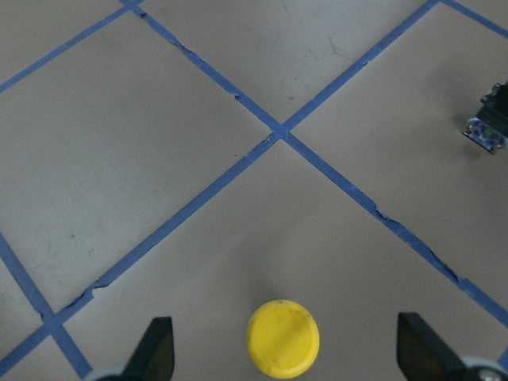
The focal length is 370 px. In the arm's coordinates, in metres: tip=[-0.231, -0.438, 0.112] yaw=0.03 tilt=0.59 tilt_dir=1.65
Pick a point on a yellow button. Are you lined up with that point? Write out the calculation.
Yellow button: at (282, 333)
Going straight down, the gripper lands at: (281, 333)
Error right in the picture ≈ 0.001 m
Error up in the picture ≈ 0.000 m
Picture right, in the arm's axes = (cos(yaw), sin(yaw)) = (cos(0.03), sin(0.03)) = (1.000, 0.030)
Picture up, in the arm's axes = (-sin(yaw), cos(yaw)) = (-0.030, 1.000)
Move = error right × picture right + error up × picture up = 0.001 × (1.000, 0.030) + 0.000 × (-0.030, 1.000) = (0.001, 0.000) m
Target = tip + move = (-0.231, -0.438) + (0.001, 0.000) = (-0.230, -0.438) m
Length of the move = √(0.001² + 0.000²) = 0.001 m
Lined up (within 0.02 m)? 0.001 < 0.02, so yes
